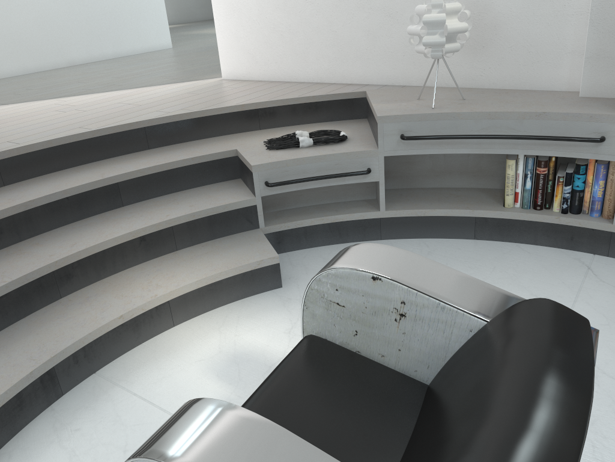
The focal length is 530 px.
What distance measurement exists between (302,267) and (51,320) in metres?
1.18

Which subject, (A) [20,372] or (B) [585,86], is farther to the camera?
(B) [585,86]

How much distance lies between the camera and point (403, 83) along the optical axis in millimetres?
3369

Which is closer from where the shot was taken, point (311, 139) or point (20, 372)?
point (20, 372)

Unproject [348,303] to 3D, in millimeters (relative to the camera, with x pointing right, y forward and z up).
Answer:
(108, 1403, -233)

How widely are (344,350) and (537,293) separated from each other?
1.30 metres

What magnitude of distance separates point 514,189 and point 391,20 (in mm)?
1305

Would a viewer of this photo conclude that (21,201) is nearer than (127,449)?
No

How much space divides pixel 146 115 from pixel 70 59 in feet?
12.0

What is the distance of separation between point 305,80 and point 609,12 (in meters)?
1.93

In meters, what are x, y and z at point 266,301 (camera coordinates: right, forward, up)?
(-0.19, 2.47, -0.40)

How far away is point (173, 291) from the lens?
2.29 meters

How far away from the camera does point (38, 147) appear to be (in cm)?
275

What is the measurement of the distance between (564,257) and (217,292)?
1.68m

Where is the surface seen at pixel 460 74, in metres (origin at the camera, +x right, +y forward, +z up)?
(0.90, 3.15, 0.83)

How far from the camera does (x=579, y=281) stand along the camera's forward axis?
2.40 meters

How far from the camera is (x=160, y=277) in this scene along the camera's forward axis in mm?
2402

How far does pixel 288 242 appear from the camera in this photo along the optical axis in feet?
9.47

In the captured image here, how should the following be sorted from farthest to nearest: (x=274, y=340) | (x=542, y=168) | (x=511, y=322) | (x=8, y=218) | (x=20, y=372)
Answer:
(x=542, y=168) → (x=8, y=218) → (x=274, y=340) → (x=20, y=372) → (x=511, y=322)

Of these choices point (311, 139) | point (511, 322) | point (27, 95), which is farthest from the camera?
point (27, 95)

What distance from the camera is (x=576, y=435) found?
78 cm

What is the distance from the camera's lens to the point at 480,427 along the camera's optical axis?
81cm

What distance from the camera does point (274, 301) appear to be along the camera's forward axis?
246 centimetres
